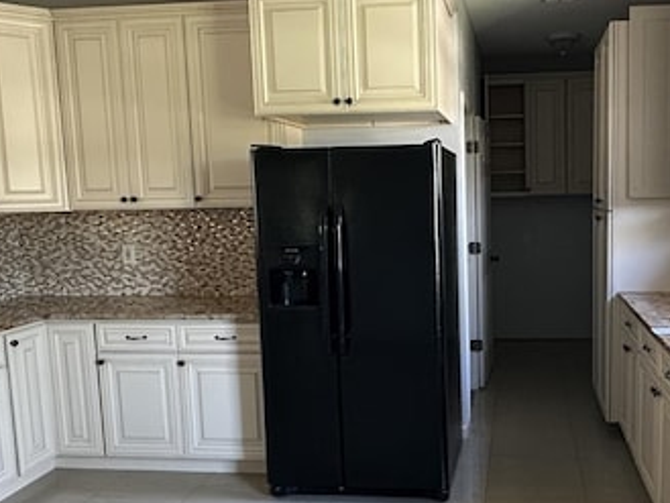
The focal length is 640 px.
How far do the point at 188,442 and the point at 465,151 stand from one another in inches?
94.3

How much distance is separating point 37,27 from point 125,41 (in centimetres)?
46

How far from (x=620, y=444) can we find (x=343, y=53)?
256 cm

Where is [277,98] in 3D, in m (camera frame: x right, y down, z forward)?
(-0.24, -0.72, 3.10)

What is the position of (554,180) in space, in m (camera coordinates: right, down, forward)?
(1.99, -0.65, 5.49)

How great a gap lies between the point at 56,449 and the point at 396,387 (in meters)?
1.96

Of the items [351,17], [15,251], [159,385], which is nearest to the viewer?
[351,17]

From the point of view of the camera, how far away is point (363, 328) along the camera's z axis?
117 inches

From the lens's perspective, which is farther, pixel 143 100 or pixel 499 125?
pixel 499 125

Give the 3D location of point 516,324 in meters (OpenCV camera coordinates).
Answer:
(1.77, 0.71, 5.96)

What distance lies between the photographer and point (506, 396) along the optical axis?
4343 mm

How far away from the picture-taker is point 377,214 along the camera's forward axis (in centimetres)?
290

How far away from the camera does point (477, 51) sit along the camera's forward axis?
16.7 feet

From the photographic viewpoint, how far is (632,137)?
10.3ft

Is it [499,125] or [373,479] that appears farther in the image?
[499,125]

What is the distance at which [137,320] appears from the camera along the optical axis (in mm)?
3513

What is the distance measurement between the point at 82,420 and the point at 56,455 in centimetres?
26

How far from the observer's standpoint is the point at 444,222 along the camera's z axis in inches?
120

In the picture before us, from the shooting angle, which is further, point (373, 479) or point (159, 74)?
point (159, 74)

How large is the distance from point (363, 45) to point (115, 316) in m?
1.88

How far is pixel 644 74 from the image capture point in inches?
122

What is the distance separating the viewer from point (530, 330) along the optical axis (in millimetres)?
5937

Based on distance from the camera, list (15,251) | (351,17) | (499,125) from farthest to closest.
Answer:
(499,125) > (15,251) > (351,17)
